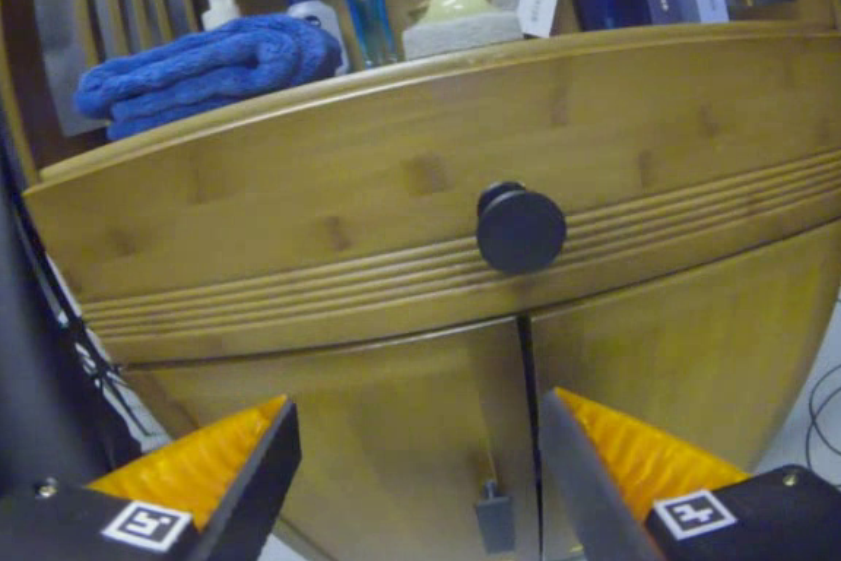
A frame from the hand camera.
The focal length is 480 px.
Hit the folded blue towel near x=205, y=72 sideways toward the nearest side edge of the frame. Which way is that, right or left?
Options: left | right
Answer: left
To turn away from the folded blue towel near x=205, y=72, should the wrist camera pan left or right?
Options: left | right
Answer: right
